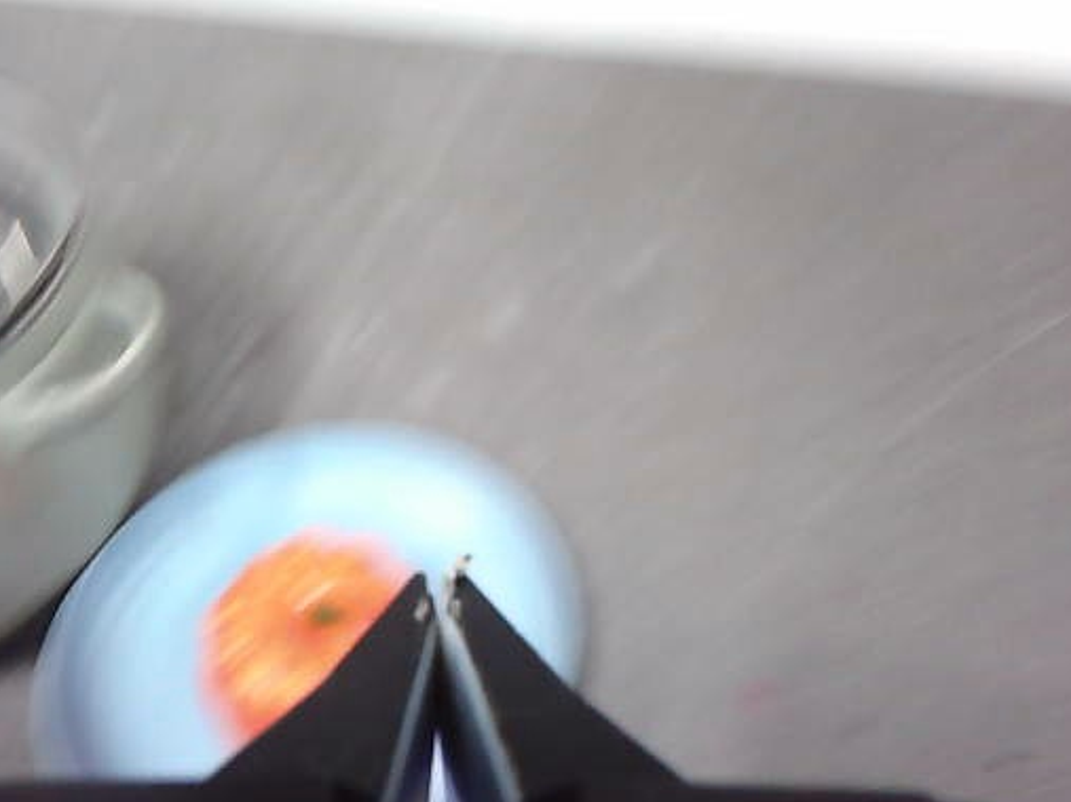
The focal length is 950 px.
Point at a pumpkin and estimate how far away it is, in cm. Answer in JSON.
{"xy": [301, 632], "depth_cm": 33.3}
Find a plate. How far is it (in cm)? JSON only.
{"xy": [129, 651], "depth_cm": 39.1}
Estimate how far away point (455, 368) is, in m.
0.506
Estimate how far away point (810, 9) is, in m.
0.703
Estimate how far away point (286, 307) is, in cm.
54.8
